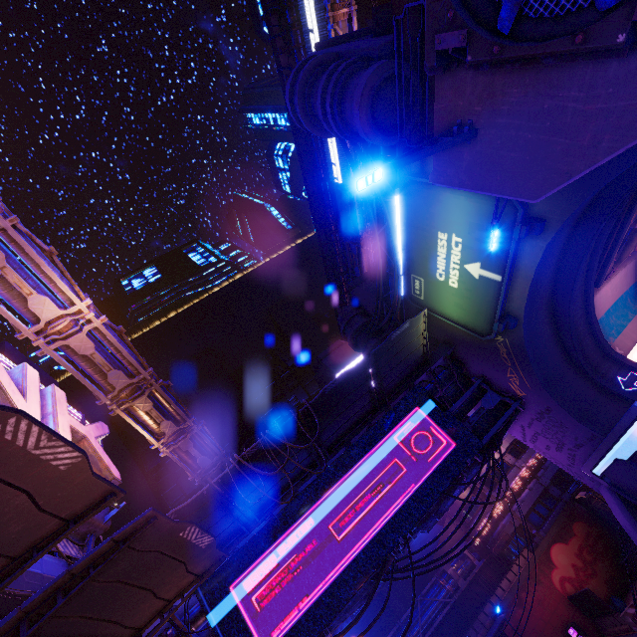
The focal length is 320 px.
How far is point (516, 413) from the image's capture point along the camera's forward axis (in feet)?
57.4

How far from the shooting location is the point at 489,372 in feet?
61.0

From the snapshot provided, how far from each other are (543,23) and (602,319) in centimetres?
1935

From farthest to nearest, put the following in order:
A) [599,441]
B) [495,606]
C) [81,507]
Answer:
[495,606], [599,441], [81,507]

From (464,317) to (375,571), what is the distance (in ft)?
42.1

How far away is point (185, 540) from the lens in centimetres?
780

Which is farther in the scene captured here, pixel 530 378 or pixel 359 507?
pixel 530 378

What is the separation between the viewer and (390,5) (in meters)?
14.5

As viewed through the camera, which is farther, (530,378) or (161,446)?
(161,446)

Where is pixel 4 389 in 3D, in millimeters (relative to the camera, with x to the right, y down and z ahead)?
(-9397, 2130, 9531)

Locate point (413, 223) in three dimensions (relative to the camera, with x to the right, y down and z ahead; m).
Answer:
(4.76, -4.76, 15.96)

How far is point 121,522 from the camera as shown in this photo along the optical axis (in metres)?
61.0

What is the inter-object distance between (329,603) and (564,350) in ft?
54.1

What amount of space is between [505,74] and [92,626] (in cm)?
1449

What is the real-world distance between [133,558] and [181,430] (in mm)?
14415

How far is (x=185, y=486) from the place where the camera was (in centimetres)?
6850

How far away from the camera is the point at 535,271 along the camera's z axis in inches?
515

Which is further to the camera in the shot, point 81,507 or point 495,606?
point 495,606

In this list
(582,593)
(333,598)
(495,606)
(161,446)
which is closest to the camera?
(333,598)

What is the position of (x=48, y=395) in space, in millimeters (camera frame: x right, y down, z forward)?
(-10234, 2921, 12062)

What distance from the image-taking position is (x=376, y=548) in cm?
1391

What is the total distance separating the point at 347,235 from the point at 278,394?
149ft

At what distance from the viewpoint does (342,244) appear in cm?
5366
